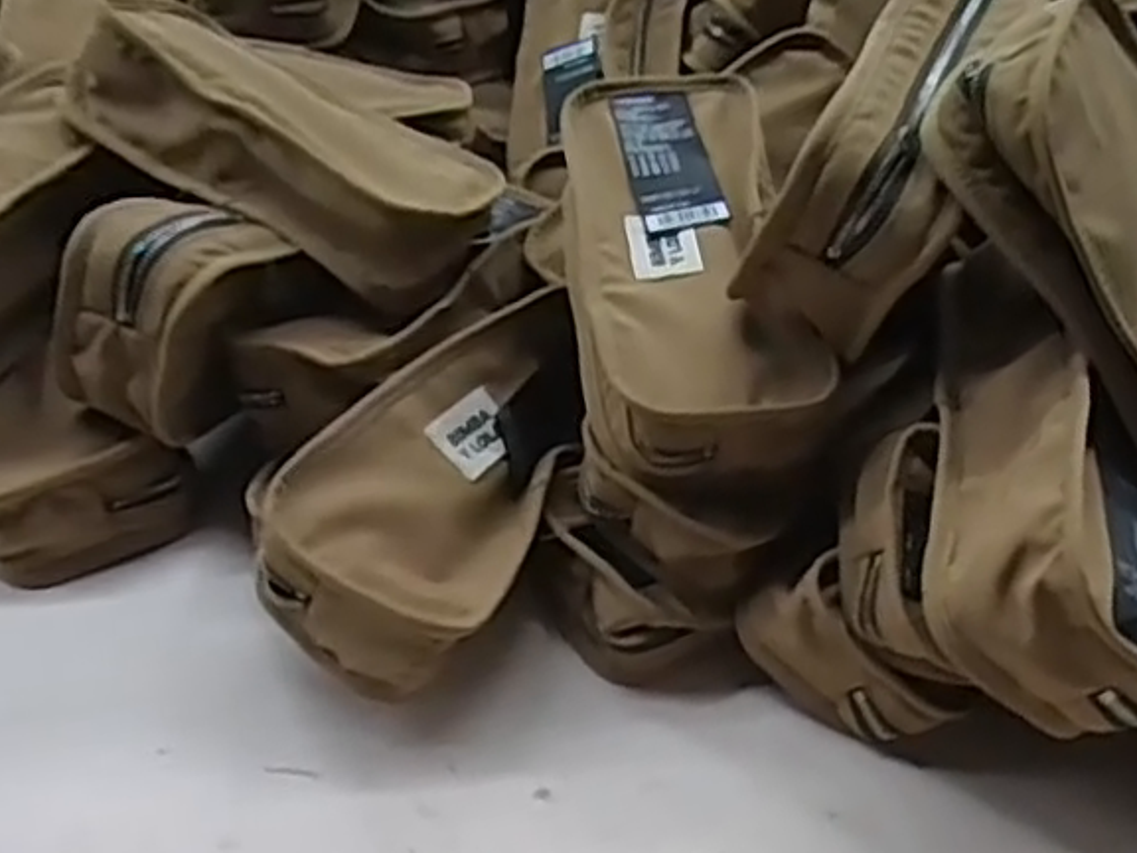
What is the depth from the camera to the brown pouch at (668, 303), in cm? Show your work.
Edges: (682, 76), (722, 493)
Physical size across the line of sight ≈ 16.9 cm
Size in pixels = √((722 - 682)² + (493 - 76)²) = 419 px
Focal length ≈ 1210 px
Depth = focal length · physical size / size in pixels = 1210 · 16.9 / 419 = 48.8 cm
